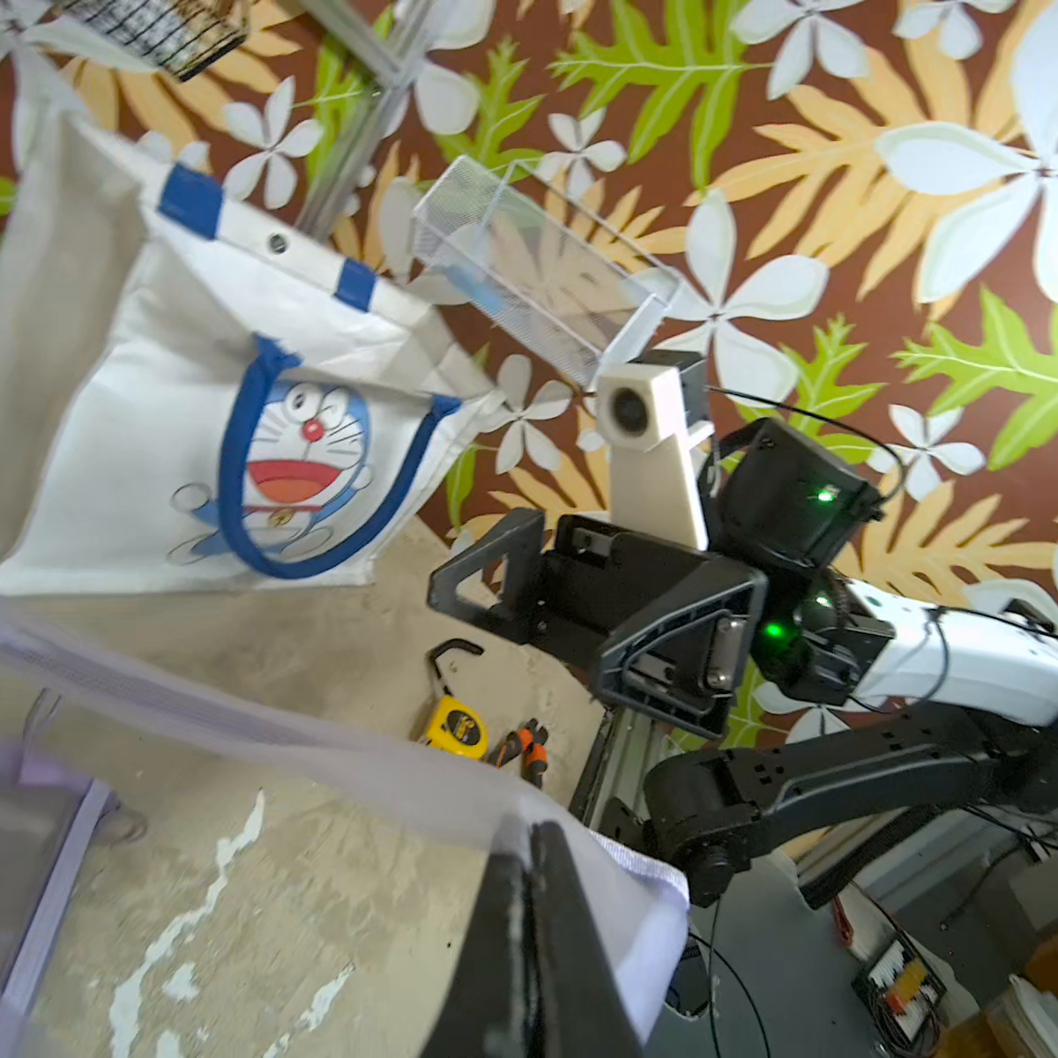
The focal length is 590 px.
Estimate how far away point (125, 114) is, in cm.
55.8
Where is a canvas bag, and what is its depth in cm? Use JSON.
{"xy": [204, 368], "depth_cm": 34.9}
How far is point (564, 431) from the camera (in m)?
0.773
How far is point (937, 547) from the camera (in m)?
0.650
